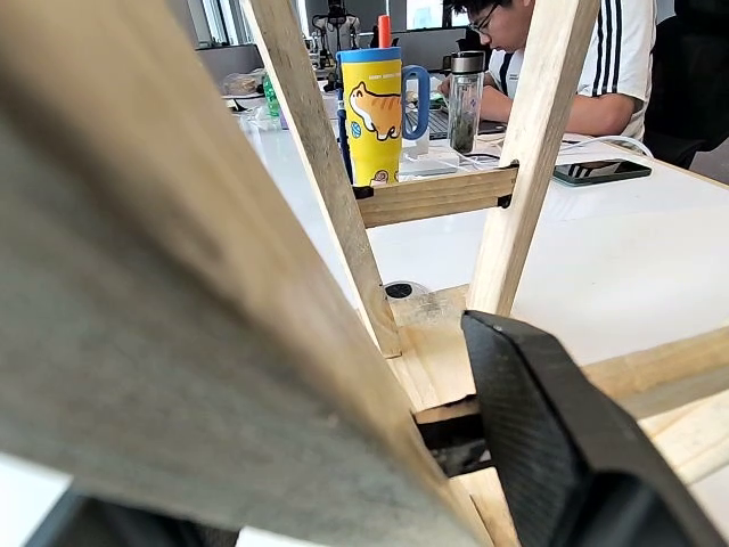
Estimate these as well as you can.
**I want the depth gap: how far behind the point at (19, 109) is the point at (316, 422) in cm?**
Close to 2 cm.

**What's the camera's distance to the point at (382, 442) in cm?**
It's roughly 7 cm from the lens.

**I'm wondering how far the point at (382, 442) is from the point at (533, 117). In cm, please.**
Somewhere around 21 cm.

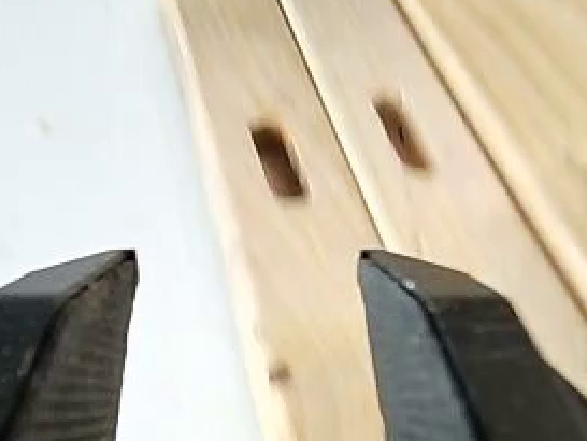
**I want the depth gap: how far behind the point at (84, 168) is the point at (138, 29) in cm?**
Close to 4 cm.

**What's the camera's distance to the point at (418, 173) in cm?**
It's roughly 17 cm from the lens.

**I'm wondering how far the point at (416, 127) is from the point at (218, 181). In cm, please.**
Somewhere around 6 cm.

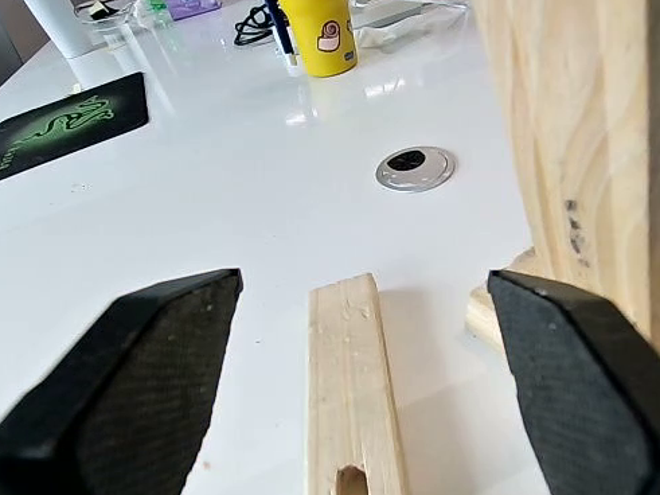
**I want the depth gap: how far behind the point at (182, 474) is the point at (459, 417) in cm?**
Close to 9 cm.

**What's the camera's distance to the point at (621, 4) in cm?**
It's roughly 7 cm from the lens.

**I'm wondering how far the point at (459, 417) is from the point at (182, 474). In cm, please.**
Somewhere around 12 cm.

